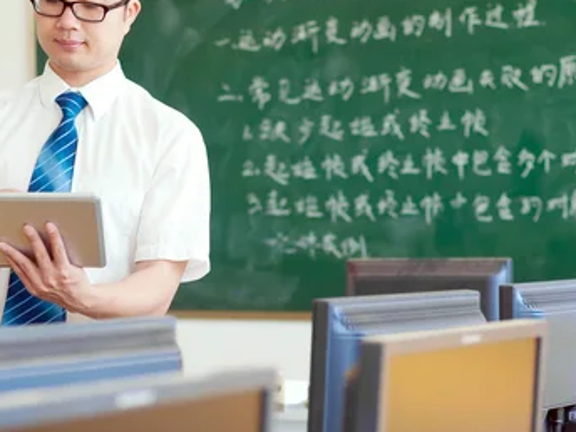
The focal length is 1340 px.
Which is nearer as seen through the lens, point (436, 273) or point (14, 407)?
point (14, 407)

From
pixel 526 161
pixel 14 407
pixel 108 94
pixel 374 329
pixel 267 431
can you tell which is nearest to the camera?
pixel 14 407

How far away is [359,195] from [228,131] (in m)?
0.50

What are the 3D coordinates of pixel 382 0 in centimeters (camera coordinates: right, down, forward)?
(30, -69, 427)

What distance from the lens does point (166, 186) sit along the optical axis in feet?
7.61

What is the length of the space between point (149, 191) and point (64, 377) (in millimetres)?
1062

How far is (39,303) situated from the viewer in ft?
7.53

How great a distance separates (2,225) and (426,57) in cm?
237

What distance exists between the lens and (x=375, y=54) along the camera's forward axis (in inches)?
169

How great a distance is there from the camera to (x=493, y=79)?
4.17 meters

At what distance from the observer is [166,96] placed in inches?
177

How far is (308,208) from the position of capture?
4.37m

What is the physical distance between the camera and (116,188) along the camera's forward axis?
7.64 feet

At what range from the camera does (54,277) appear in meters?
2.12

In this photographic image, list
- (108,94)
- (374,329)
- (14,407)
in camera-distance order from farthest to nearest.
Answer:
(108,94), (374,329), (14,407)

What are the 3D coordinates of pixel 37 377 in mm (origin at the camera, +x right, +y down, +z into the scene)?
(-238, 154, 1266)

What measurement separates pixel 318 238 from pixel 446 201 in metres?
0.44

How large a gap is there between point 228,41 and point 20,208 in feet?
7.96

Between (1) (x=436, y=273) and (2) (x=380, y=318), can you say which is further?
(1) (x=436, y=273)

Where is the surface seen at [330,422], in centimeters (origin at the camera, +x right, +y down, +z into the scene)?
(6, 27, 175)

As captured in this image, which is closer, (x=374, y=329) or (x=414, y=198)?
(x=374, y=329)

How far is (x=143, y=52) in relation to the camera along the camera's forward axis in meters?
4.53

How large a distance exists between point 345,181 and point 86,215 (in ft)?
7.55
